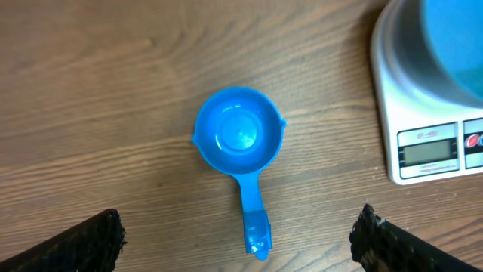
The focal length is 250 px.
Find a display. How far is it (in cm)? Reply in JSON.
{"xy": [433, 151], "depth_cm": 27.1}
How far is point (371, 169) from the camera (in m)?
0.289
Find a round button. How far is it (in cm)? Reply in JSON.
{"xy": [470, 144], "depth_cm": 27.1}
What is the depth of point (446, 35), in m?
0.187
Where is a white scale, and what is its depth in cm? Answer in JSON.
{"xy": [432, 123], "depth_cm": 26.8}
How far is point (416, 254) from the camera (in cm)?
6.5
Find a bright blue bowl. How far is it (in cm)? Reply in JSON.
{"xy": [240, 122], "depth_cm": 28.6}
